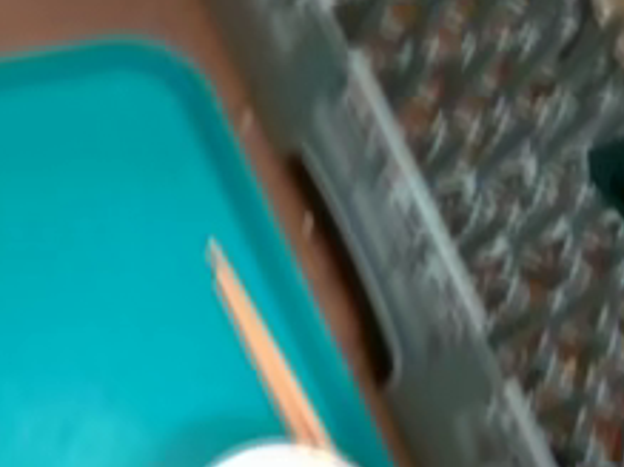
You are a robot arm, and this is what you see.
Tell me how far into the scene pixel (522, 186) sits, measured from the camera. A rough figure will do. Approx. 61cm
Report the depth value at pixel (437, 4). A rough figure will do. Approx. 65cm
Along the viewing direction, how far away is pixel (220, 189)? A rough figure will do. Approx. 55cm
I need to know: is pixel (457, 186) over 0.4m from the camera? Yep
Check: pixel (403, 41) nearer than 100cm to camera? Yep
